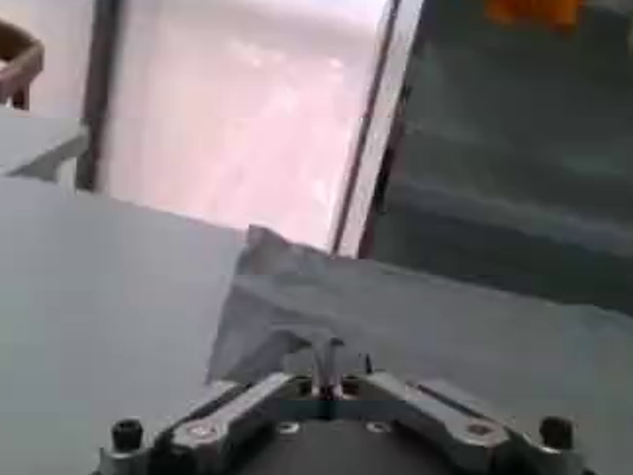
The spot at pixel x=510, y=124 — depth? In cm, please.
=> about 139.1cm
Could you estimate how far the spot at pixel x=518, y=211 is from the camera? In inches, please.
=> about 41.6in
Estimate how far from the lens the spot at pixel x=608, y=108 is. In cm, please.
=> about 137.1cm
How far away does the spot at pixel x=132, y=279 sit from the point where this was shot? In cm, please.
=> about 41.8cm
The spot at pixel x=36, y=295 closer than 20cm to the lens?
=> no
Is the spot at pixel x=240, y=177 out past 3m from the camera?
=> no
